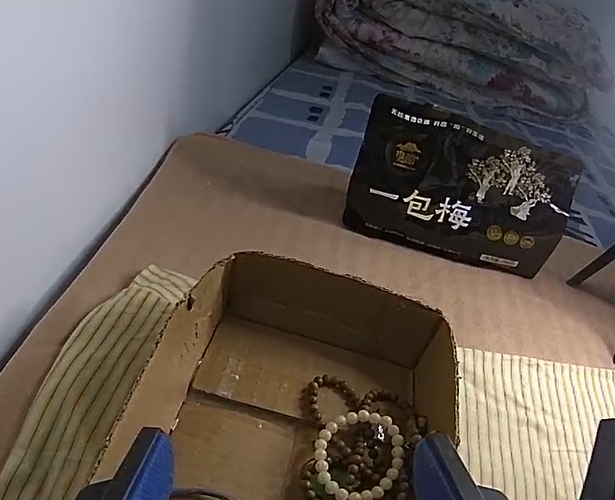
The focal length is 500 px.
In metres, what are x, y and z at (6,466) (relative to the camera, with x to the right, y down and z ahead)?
(-0.180, 0.124, 0.241)

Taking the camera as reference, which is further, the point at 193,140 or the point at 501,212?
the point at 193,140

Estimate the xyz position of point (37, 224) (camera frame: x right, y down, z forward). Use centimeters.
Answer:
(-20.6, -2.5, 34.8)

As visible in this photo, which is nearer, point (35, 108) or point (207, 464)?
point (207, 464)

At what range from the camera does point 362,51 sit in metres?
1.10

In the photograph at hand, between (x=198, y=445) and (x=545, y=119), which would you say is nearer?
(x=198, y=445)

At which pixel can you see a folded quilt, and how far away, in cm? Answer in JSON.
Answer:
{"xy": [460, 34], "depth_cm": 105.2}

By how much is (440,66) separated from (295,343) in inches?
37.00

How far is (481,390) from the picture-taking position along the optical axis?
0.38 meters

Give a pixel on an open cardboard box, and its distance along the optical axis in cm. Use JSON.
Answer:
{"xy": [439, 361], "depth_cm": 32.2}

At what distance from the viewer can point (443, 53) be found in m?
1.08

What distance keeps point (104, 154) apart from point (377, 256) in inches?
11.10

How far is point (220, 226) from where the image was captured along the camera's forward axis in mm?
489

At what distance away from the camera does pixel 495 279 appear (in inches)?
20.31

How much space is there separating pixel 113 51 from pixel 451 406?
385mm

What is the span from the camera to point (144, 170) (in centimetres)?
52.5

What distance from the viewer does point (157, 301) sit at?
0.37m

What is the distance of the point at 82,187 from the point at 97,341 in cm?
15.0

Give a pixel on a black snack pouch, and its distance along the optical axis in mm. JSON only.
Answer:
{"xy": [460, 198], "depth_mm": 500}

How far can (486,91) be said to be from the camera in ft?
3.65

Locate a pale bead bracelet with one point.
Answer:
(362, 463)
